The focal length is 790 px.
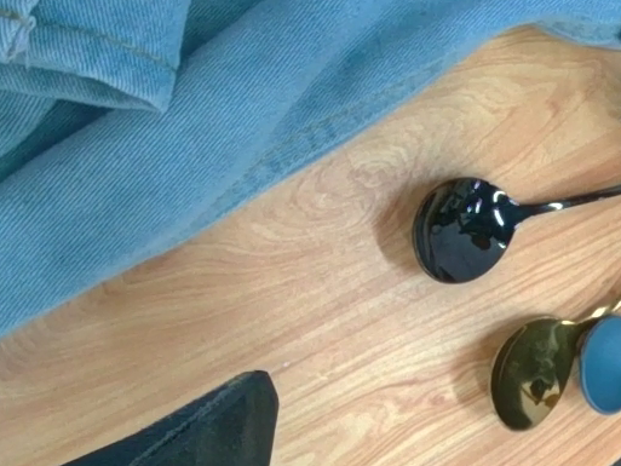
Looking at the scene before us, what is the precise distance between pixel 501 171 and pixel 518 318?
2.42 inches

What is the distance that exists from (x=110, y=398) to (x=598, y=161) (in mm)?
210

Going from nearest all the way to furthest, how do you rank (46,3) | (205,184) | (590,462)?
1. (46,3)
2. (205,184)
3. (590,462)

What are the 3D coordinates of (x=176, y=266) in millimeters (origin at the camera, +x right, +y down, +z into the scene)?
(-43, 12, 282)

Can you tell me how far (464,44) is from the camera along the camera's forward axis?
0.269 m

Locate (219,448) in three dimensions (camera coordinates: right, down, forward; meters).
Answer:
(-0.013, 0.033, 0.122)

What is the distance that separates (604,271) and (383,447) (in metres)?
0.122

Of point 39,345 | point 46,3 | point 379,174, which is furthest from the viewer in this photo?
point 379,174

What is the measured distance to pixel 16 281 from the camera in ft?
0.803

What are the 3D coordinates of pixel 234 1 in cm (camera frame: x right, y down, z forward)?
(-2.2, -7.3, 26.6)

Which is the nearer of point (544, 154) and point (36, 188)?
point (36, 188)

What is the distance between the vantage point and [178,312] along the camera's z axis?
0.283 meters

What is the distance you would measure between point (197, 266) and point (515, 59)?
5.70 inches

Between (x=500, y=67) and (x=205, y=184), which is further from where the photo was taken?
(x=500, y=67)

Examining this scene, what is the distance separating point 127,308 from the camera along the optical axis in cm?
27.8

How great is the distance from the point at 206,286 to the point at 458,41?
0.120m

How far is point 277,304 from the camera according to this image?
29.1 cm

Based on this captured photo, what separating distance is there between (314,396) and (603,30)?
0.560 ft

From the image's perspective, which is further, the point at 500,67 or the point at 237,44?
the point at 500,67

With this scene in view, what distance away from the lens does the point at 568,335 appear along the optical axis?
31.1 centimetres

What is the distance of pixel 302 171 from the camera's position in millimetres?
290

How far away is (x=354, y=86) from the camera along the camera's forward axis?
273 millimetres

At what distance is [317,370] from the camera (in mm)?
296
